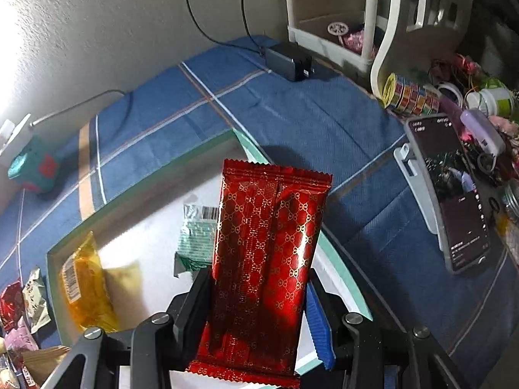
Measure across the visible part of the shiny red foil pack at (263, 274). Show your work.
Physical size ≈ 4.6 cm
Endpoints: (210, 266), (307, 281)
Size in pixels = √((307 − 210)² + (281 − 266)²) = 98 px
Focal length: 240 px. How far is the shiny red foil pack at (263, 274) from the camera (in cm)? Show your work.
Depth = focal length × physical size / size in pixels = 240 × 4.6 / 98 = 11.3 cm
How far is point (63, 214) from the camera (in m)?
0.270
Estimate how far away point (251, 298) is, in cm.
10.3
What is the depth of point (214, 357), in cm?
9.8
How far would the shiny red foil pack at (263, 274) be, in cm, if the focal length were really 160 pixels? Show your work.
Depth = focal length × physical size / size in pixels = 160 × 4.6 / 98 = 7.5 cm
